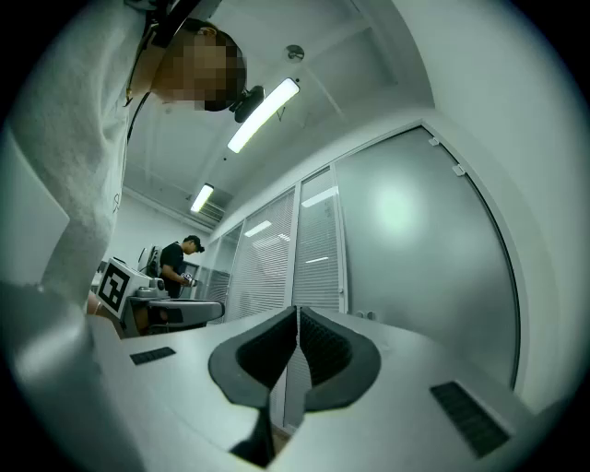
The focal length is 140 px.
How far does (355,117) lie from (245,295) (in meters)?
2.418

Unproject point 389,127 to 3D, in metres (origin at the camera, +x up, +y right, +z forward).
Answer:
(0.946, 0.810, 0.899)

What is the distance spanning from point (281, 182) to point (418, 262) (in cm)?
173.7

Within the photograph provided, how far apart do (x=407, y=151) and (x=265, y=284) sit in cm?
158.9

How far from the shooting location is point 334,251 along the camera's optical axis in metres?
0.893

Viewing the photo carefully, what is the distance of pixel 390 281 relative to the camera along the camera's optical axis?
599 millimetres

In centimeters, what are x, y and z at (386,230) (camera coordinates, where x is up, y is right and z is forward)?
(3.3, 50.8, 70.7)

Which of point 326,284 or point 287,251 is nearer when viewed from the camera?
point 326,284

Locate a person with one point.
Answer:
(176,266)

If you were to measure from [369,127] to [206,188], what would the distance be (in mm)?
2729

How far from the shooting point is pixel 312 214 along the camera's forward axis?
1172mm

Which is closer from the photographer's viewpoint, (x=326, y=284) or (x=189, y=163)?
(x=326, y=284)

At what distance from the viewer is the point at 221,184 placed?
328.4 cm

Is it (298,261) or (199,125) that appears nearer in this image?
(298,261)

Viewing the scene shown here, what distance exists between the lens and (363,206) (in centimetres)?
86.3

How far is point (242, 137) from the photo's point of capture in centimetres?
143.3

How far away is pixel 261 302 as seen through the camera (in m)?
1.187

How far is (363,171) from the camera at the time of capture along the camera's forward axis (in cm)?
96.0
